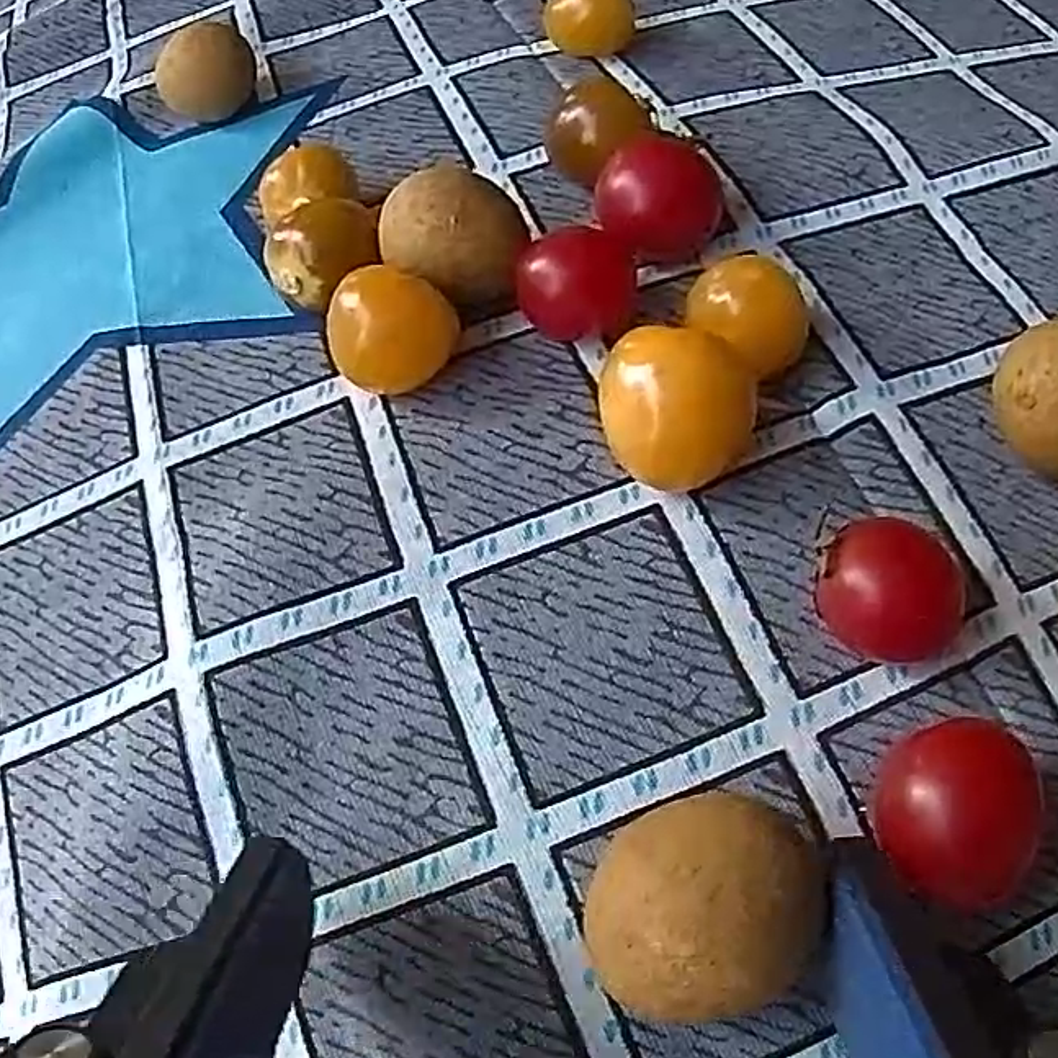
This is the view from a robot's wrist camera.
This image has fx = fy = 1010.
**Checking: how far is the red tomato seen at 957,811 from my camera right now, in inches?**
Approximately 4.3 in

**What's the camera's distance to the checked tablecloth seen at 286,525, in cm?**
Approximately 15.6 cm

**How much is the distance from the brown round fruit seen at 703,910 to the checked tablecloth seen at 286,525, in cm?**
Approximately 9.0 cm

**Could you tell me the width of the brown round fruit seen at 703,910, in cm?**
Approximately 2.7 cm

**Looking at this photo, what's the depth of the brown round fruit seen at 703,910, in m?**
Approximately 0.104 m

